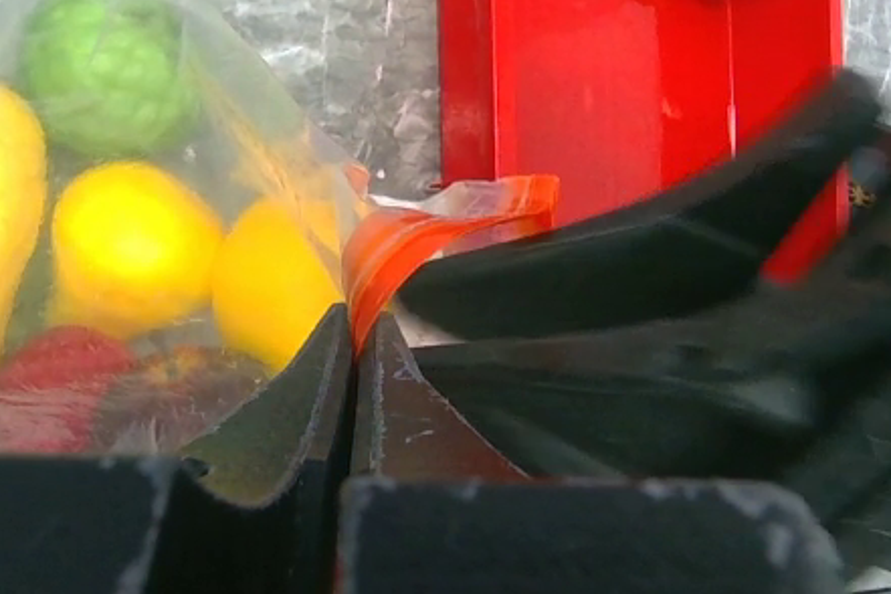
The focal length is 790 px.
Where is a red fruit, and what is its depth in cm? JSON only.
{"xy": [39, 407], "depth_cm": 28.1}
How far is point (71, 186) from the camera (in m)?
0.295
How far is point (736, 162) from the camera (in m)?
0.178
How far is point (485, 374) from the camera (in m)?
0.155
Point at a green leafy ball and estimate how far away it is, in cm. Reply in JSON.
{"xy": [106, 73], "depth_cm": 30.6}
